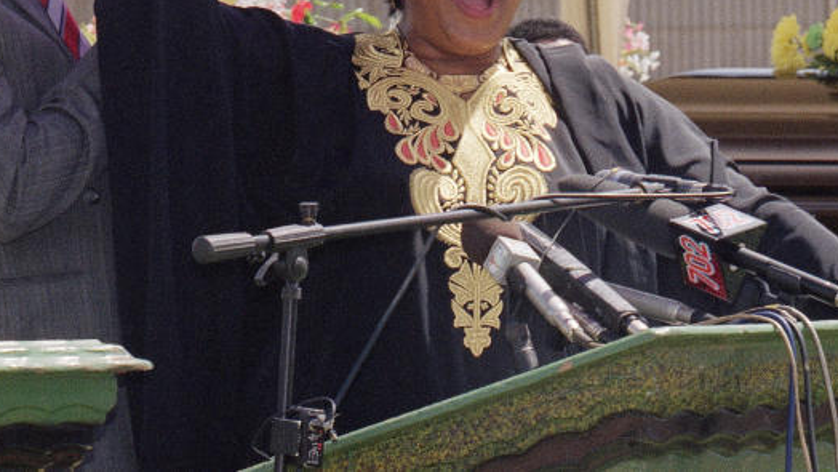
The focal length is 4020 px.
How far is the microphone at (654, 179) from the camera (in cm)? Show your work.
Edge pixels: (597, 174), (728, 189)
Actual size across the view ~ 16.6 cm
Apparent size = sqrt((728 - 597)**2 + (189 - 174)**2) = 132 px
Distance = focal length * actual size / apparent size = 4020 * 16.6 / 132 = 505.5 cm
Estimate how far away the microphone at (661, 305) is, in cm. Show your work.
Edge pixels: (613, 289), (704, 314)
Actual size across the view ~ 11.1 cm
Apparent size = sqrt((704 - 613)**2 + (314 - 289)**2) = 94 px
Distance = focal length * actual size / apparent size = 4020 * 11.1 / 94 = 474.7 cm
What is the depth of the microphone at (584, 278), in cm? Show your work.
Edge pixels: (518, 225), (644, 329)
Actual size across the view ~ 18.9 cm
Apparent size = sqrt((644 - 518)**2 + (329 - 225)**2) = 163 px
Distance = focal length * actual size / apparent size = 4020 * 18.9 / 163 = 466.1 cm
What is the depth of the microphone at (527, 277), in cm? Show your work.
Edge pixels: (492, 218), (582, 347)
Actual size across the view ~ 18.7 cm
Apparent size = sqrt((582 - 492)**2 + (347 - 218)**2) = 157 px
Distance = focal length * actual size / apparent size = 4020 * 18.7 / 157 = 478.8 cm
